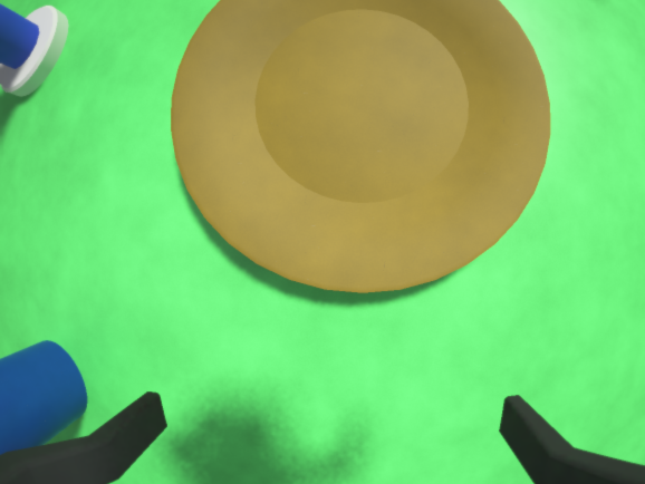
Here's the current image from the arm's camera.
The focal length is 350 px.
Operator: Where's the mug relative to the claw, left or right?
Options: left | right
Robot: left
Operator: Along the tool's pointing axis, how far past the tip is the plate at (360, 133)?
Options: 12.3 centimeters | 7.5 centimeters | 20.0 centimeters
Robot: 12.3 centimeters
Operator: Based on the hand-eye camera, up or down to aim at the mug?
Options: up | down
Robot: down
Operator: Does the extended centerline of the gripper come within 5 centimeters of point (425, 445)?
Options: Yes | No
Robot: No
